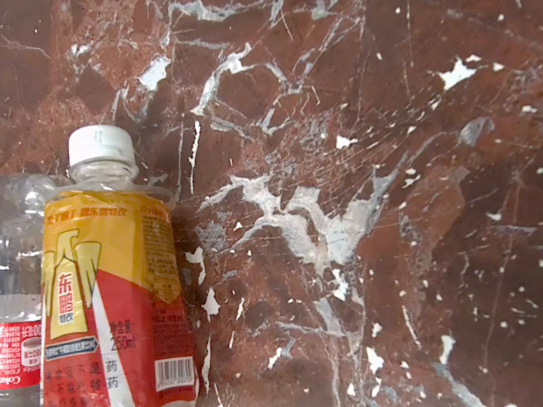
1. Tell me how far into the scene the spot at pixel (x=395, y=405) sits, measured from the camera. Report lengths in inches.
7.1 inches
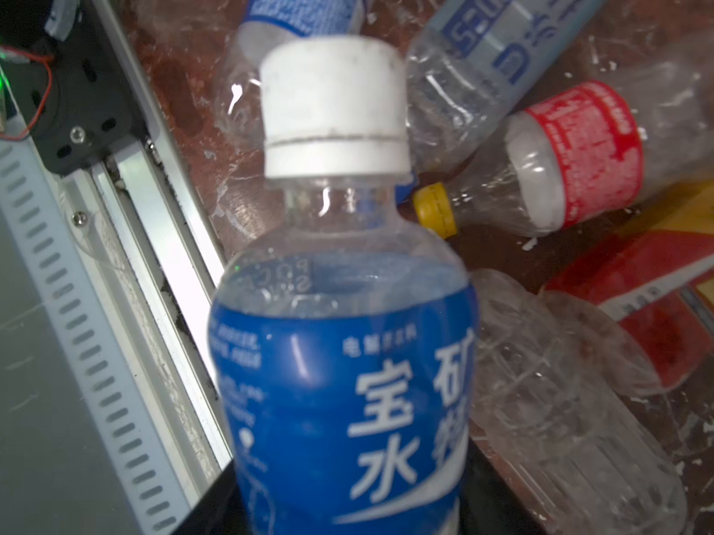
2. Tell me how far into the scene the spot at pixel (x=628, y=510) sits, measured from the camera. Report lengths in inches.
5.1 inches
